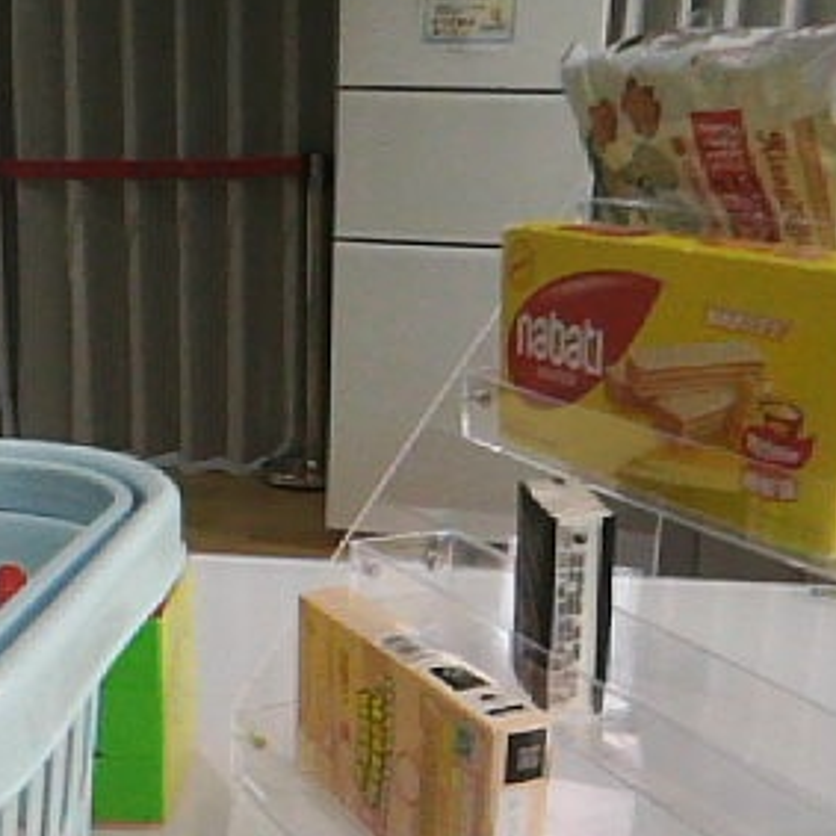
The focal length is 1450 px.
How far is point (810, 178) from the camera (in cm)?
50.6
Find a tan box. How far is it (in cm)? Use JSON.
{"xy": [429, 748], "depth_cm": 52.1}
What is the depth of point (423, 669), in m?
0.528
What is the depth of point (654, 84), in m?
0.566
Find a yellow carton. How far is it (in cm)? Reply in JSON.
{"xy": [745, 382], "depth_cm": 48.1}
